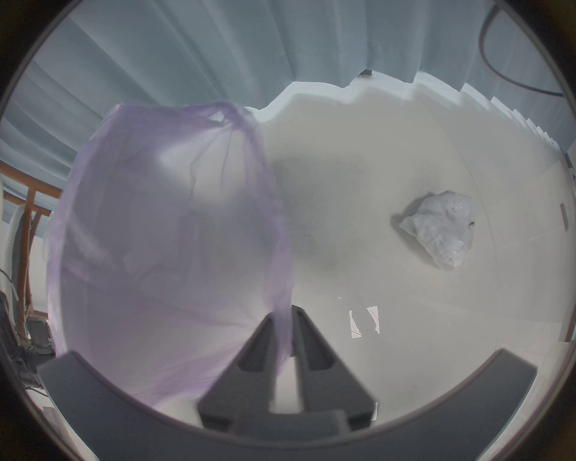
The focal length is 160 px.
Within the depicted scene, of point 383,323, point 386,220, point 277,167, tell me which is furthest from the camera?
point 277,167

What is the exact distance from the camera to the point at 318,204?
0.254m

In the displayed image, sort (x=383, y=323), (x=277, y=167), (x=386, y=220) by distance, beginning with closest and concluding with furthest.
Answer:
(x=383, y=323)
(x=386, y=220)
(x=277, y=167)

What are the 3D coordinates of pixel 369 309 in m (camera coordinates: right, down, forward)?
(0.120, 0.113, 0.194)

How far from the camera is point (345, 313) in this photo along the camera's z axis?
20.3cm

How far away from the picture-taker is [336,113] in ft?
0.964

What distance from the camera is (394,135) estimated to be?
244 millimetres

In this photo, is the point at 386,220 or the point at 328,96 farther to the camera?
the point at 328,96

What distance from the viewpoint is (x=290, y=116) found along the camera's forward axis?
1.071 ft

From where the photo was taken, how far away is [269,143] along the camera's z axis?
0.319 metres

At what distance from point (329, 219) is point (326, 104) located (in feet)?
0.982

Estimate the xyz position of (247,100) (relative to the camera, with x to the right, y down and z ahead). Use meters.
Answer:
(-0.096, -0.325, 0.310)

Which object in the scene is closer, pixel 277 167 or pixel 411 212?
pixel 411 212

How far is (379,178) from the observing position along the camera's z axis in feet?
0.771

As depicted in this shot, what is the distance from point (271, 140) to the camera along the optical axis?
320mm

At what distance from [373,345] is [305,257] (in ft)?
0.564

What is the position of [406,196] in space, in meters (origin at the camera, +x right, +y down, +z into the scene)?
(0.199, -0.058, 0.216)

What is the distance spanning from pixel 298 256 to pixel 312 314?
3.59 inches

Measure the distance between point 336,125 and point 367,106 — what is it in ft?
0.357

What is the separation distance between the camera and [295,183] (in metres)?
0.276

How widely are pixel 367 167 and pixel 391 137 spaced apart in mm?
99

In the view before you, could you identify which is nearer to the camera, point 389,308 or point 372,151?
point 389,308

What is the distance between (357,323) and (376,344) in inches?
1.88
